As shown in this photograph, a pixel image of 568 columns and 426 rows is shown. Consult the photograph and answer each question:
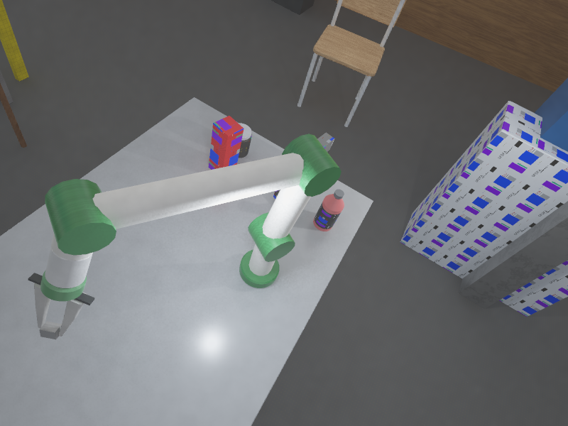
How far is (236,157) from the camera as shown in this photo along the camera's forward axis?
4.180 feet

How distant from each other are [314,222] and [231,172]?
2.013 ft

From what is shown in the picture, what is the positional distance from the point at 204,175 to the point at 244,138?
644 mm

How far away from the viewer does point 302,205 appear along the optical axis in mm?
842

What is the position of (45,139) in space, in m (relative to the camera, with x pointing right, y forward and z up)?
(-1.328, 2.090, 0.408)

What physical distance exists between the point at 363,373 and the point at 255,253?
1.05 metres

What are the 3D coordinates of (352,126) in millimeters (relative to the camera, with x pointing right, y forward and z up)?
(511, 2803, 648)

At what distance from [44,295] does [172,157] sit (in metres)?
0.71

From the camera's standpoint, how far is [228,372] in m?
0.94

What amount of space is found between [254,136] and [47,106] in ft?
5.03

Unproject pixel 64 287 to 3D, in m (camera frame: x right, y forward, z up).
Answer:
(-0.399, 0.686, -0.137)

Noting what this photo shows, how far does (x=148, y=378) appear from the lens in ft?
2.94

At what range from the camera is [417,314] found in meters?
1.99

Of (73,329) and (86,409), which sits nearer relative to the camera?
(86,409)

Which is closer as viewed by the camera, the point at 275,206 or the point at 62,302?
the point at 275,206

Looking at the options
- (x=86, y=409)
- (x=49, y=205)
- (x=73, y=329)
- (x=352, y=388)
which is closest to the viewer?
(x=49, y=205)

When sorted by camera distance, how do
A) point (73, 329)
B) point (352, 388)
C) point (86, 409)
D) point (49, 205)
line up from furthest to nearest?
point (352, 388) > point (73, 329) > point (86, 409) > point (49, 205)

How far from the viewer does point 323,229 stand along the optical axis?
126.6cm

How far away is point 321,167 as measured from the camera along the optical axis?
73.4 cm

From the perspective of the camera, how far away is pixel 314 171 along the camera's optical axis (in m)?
0.73

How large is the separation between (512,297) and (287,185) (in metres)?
1.92

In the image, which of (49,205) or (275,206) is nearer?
(49,205)

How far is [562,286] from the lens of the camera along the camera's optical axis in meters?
1.89
